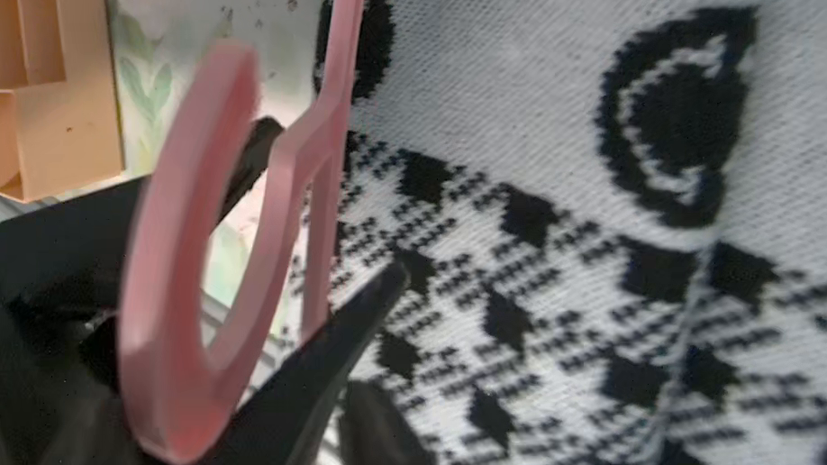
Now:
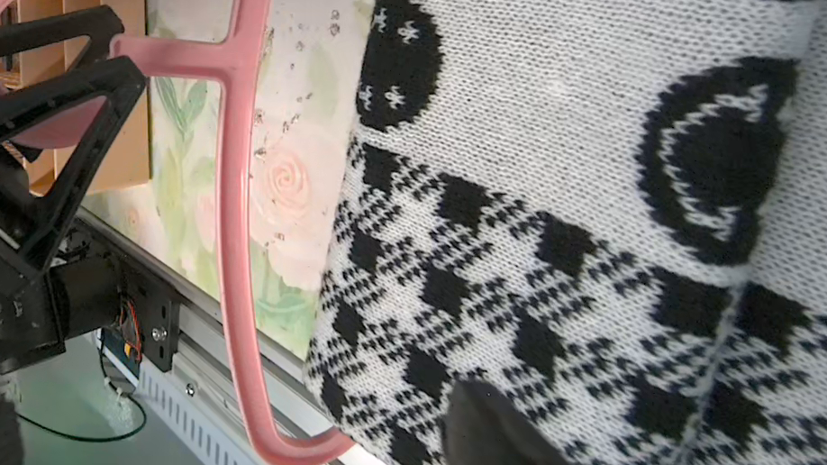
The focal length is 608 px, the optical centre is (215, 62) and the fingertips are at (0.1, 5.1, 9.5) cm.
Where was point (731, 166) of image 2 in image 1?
[691, 124]
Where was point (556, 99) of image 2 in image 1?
[511, 64]
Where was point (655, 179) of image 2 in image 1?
[615, 143]
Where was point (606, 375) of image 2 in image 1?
[577, 348]
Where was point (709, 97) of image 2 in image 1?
[666, 53]
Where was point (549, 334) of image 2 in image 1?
[518, 310]
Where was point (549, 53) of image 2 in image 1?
[502, 16]
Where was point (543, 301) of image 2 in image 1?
[510, 275]
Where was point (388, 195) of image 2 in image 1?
[349, 175]
